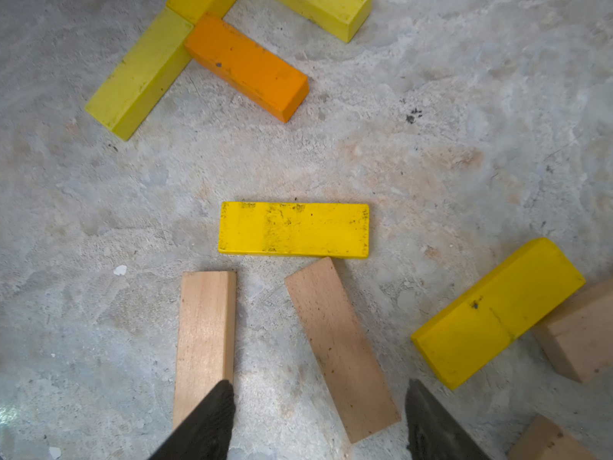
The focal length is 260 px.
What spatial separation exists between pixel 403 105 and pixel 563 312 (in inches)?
5.84

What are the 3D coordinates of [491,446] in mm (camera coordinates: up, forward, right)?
(-112, 134, 103)

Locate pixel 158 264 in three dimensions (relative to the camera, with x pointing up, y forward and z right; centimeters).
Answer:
(-2.2, 17.7, -10.0)

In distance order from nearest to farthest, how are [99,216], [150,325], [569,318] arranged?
[569,318] < [150,325] < [99,216]

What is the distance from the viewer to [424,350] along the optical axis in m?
0.133

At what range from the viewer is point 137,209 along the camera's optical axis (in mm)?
187

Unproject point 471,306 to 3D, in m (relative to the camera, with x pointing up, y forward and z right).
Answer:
(-0.038, 0.134, 0.089)

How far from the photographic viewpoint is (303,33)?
0.646ft

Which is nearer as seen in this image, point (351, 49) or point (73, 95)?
point (351, 49)

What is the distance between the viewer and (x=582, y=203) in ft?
0.504

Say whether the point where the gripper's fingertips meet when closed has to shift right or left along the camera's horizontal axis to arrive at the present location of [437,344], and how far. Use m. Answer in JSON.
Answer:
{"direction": "right", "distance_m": 0.066}

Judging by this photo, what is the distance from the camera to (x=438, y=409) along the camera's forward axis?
72 millimetres

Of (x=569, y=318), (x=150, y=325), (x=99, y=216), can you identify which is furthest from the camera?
(x=99, y=216)

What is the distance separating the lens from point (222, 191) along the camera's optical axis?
182 mm

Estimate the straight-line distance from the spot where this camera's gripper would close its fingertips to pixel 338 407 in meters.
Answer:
0.054

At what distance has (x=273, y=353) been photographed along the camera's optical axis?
0.157 m

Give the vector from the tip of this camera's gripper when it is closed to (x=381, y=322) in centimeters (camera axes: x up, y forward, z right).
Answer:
(0.2, 6.0, 4.2)

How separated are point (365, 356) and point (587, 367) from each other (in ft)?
0.368

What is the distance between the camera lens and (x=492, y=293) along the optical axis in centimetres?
13.5

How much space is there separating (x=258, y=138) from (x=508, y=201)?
0.169m

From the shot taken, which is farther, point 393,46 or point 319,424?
point 393,46

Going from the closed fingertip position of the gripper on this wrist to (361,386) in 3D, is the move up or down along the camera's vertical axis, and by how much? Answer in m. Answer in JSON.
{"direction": "down", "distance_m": 0.023}

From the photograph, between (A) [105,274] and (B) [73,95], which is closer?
(A) [105,274]

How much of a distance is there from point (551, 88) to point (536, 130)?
3.0 centimetres

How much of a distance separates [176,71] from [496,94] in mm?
226

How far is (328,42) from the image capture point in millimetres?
194

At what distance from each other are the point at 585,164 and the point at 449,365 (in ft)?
0.483
